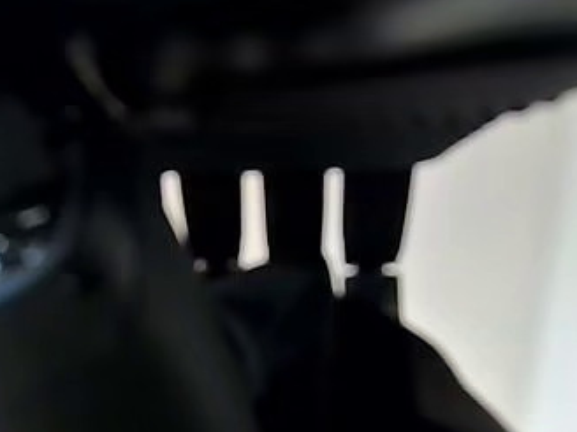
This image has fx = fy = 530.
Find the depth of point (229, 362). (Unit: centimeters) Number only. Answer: 7.8
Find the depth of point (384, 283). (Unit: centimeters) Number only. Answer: 15.3
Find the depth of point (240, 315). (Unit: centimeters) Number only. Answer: 11.8
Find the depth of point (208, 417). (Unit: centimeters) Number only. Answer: 7.2
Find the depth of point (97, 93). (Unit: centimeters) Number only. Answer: 6.6
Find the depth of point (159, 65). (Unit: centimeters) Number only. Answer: 6.4
